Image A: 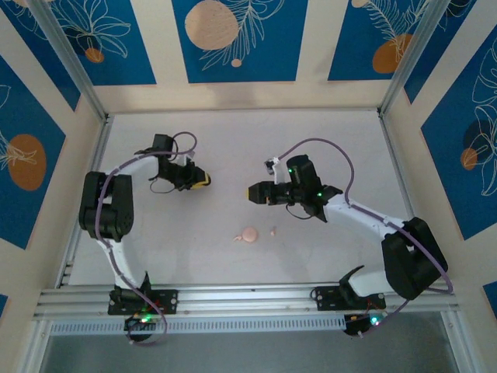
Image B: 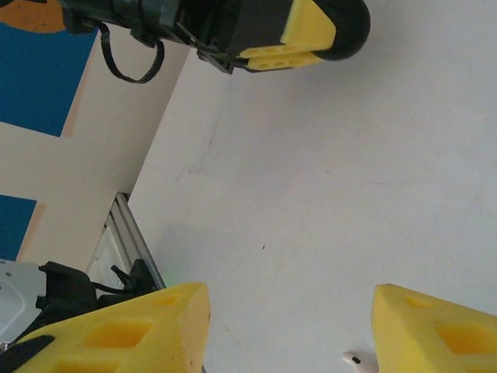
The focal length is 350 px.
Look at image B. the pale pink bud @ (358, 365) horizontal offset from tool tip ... 5 cm right
